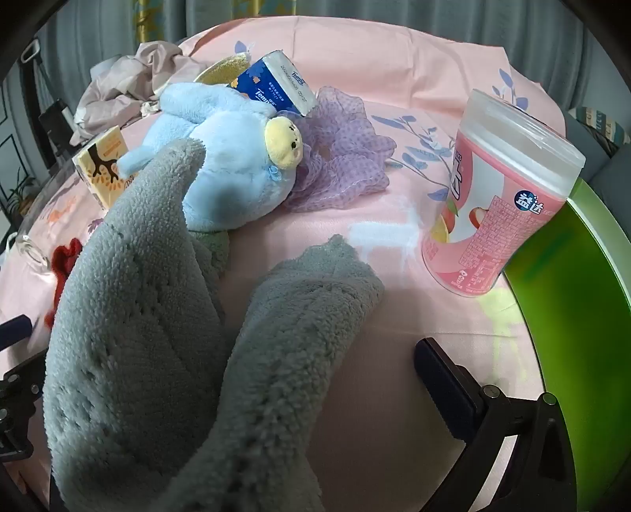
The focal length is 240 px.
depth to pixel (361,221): 158 mm
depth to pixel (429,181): 194 mm
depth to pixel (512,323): 110 mm
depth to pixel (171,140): 101 mm
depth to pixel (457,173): 93 mm
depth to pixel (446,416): 69 mm
